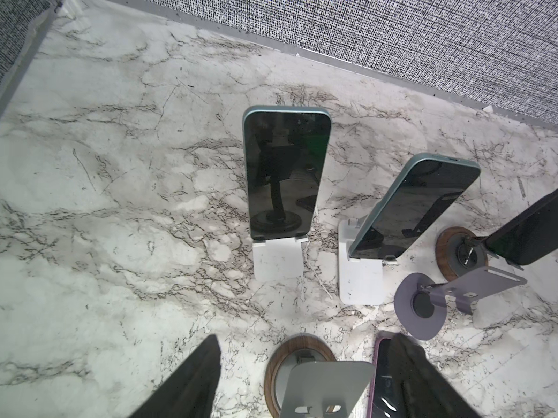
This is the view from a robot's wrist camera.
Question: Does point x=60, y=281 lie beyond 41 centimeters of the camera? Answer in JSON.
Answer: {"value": false}

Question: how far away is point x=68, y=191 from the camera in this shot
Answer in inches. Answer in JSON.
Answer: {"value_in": 12.3}

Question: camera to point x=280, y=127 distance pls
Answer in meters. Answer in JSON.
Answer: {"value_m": 0.180}

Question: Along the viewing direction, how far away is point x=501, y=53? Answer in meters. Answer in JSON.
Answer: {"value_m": 0.381}

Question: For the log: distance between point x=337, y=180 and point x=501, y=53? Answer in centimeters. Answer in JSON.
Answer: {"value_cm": 37.4}

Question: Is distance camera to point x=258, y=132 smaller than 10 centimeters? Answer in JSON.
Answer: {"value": false}

